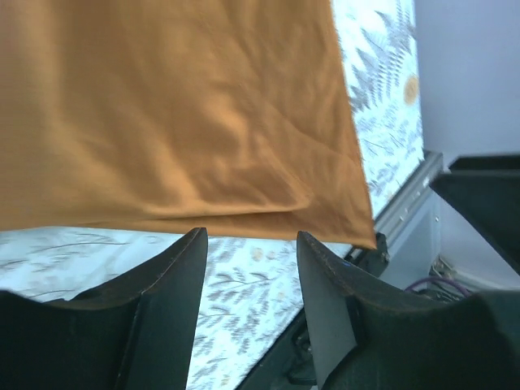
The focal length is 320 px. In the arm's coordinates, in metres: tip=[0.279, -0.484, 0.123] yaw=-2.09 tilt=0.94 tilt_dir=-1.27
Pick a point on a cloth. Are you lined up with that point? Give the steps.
Cloth: pixel (156, 115)
Spot straight below the gripper: (169, 204)
Error right in the image ≈ 0.000 m
Error up in the image ≈ 0.055 m
Image right, in the arm's axes = (cos(yaw), sin(yaw)) = (cos(-2.09), sin(-2.09)) = (-0.496, -0.868)
Image up, in the arm's axes = (-sin(yaw), cos(yaw)) = (0.868, -0.496)
Move = error right × image right + error up × image up = 0.000 × (-0.496, -0.868) + 0.055 × (0.868, -0.496) = (0.048, -0.027) m
Target = tip + move = (0.279, -0.484) + (0.048, -0.027) = (0.327, -0.511) m
Distance to move = √(0.048² + (-0.027)²) = 0.055 m
Lined up (within 0.02 m)? 0.055 ≥ 0.02, so no
